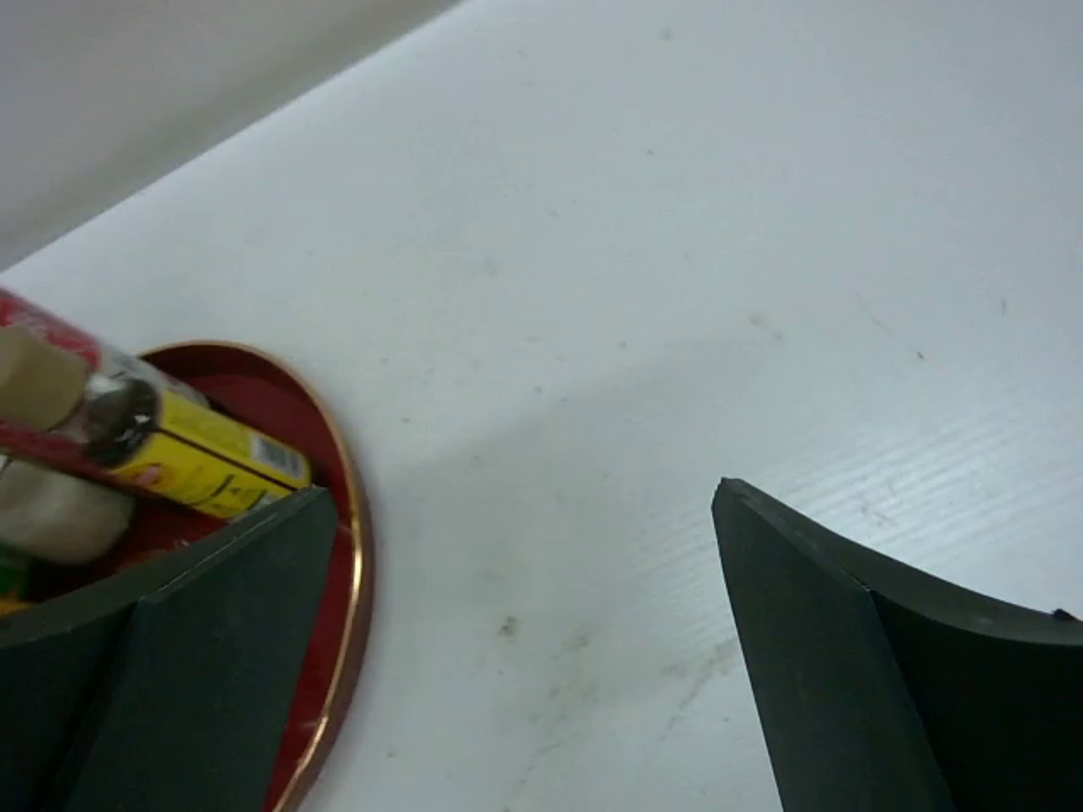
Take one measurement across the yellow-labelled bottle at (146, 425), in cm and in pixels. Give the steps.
Physical span ~ 3.7 cm
Edges: (124, 480), (162, 390)
Span in the image = sqrt((162 - 124)**2 + (480 - 390)**2) = 98 px
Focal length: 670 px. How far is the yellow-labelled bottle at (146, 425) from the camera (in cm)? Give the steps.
Depth = focal length * physical span / span in the image = 670 * 3.7 / 98 = 25.3 cm
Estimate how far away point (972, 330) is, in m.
0.26
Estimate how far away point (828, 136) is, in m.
0.32
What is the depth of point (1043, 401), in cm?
24.3
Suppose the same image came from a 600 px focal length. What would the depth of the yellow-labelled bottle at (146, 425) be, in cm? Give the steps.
Depth = focal length * physical span / span in the image = 600 * 3.7 / 98 = 22.7 cm
